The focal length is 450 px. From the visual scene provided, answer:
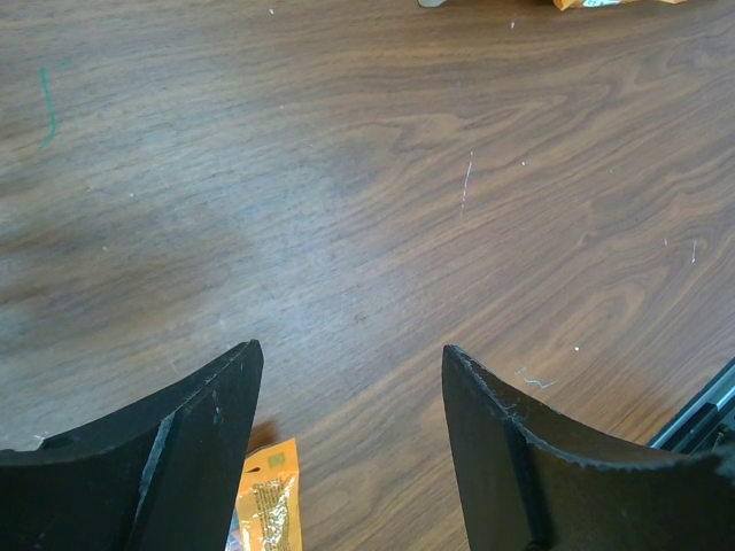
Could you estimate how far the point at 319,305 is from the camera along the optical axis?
10.49 inches

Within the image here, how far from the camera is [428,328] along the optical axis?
0.310 meters

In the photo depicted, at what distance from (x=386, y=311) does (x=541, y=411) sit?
0.203 meters

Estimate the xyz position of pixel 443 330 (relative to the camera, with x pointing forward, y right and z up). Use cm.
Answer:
(31.7, 4.9, -3.6)

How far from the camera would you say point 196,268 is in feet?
0.752

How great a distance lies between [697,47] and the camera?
1.461 feet

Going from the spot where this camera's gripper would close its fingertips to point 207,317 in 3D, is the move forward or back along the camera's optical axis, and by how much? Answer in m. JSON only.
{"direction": "forward", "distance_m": 0.086}

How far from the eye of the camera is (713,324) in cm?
53.1

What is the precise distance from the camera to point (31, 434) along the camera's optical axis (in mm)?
201

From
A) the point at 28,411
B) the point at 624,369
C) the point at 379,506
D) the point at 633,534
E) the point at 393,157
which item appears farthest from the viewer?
the point at 624,369

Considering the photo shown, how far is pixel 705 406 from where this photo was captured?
0.550 metres

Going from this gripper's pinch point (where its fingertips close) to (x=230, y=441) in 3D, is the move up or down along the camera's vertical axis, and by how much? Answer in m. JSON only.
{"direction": "down", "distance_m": 0.017}

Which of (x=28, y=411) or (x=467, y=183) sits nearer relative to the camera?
(x=28, y=411)

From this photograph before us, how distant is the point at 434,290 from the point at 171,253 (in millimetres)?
168

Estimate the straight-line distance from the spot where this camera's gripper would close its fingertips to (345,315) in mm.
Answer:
128

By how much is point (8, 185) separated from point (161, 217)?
60 mm

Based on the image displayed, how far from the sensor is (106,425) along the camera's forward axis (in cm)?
8.0

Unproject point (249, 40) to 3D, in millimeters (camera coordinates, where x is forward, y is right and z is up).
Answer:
(229, -65, 123)

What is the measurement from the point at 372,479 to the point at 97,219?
0.745ft

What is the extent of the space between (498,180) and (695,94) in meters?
0.292

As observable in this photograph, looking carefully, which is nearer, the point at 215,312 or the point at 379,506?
the point at 215,312

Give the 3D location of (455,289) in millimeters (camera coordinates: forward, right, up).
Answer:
(318, 57, -8)

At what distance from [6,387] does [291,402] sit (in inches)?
5.29

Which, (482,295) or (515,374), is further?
(515,374)

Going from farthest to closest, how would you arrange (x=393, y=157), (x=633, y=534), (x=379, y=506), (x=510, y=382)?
(x=510, y=382) → (x=379, y=506) → (x=393, y=157) → (x=633, y=534)

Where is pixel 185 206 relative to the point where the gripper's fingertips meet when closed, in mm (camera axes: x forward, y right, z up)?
(75, -87, 61)

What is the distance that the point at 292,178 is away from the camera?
249mm
